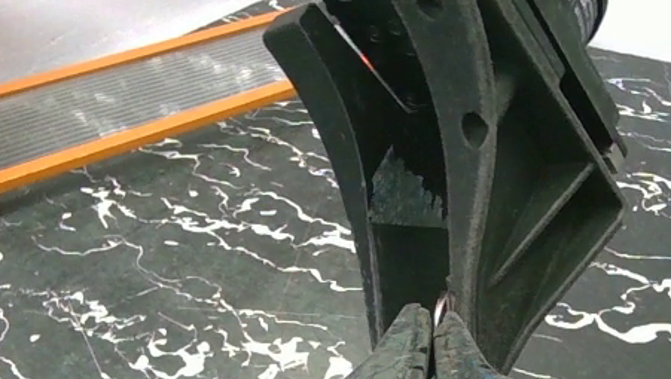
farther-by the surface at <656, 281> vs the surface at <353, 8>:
18 centimeters
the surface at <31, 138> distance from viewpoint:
60 centimeters
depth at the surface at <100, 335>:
40 centimeters
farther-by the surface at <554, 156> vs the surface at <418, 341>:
7 centimeters
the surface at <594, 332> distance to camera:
35 centimeters
